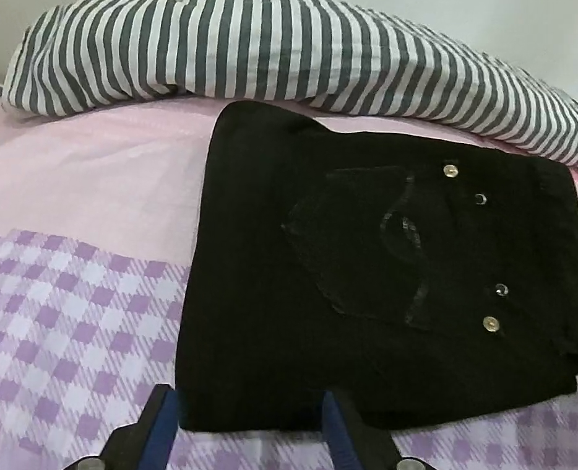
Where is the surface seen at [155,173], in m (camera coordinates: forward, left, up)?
(0.278, 0.100, 0.049)

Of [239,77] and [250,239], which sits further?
[239,77]

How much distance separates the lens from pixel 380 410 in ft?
0.518

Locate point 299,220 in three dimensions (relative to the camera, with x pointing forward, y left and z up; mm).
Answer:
(226, -6, 9)

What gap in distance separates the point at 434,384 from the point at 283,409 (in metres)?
0.076

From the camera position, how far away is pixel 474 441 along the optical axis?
0.179m

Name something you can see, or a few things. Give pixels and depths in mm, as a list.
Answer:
- black pants [382,272]: 209 mm
- grey-and-white striped duvet [308,49]: 309 mm

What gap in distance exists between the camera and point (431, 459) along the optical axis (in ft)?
0.560

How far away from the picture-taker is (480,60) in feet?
1.152

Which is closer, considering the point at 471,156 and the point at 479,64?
the point at 471,156

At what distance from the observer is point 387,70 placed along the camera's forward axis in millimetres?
318

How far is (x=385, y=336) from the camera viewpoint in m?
0.182

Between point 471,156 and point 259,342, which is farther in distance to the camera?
point 471,156

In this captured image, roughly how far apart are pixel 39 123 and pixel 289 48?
251mm

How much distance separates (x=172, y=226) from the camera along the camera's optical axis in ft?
0.811

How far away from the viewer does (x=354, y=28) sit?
31.4cm

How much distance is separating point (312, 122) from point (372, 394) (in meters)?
0.194

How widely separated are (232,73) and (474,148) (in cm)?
20.6
